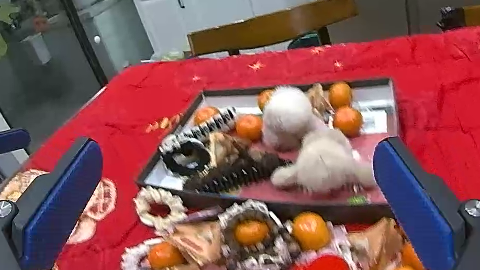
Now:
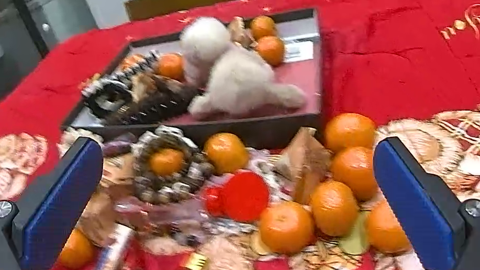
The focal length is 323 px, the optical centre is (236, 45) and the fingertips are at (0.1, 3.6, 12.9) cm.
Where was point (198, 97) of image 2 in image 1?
[280, 169]
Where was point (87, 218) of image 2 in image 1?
out of view
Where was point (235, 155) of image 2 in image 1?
[319, 236]
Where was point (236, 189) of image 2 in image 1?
[319, 268]
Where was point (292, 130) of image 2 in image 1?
[373, 217]
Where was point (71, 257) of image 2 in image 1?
out of view
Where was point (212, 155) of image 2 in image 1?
[298, 234]
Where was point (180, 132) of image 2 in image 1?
[266, 208]
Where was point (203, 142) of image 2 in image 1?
[289, 220]
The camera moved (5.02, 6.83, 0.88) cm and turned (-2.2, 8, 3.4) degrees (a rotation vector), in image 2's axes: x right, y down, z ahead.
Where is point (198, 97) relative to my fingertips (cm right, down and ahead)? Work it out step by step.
Same point in image 1: (280, 169)
Lens distortion: too large to triangulate
Estimated depth ≈ 34.1 cm
Right of the camera = (x − centre x) × depth / focal length = (198 − 236) × 34.1 / 323 = -4.0 cm
Down from the camera = (y − centre y) × depth / focal length = (97 − 45) × 34.1 / 323 = 5.5 cm
From the fingertips = (right, down, depth) − fingertips = (-4.0, 5.5, 34.1) − (0.1, 3.6, 12.9) = (-4.1, 1.9, 21.2) cm
Would the fingertips close on that exact spot? no
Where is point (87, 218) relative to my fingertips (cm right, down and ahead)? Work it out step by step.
Same point in image 1: out of view, so can't triangulate
Estimated depth ≈ 22.0 cm
Right of the camera ≈ -12.4 cm
Down from the camera ≈ 14.4 cm
From the fingertips = (right, down, depth) − fingertips = (-12.4, 14.4, 22.0) − (0.1, 3.6, 12.9) = (-12.5, 10.8, 9.1) cm
Would the fingertips close on that exact spot? no
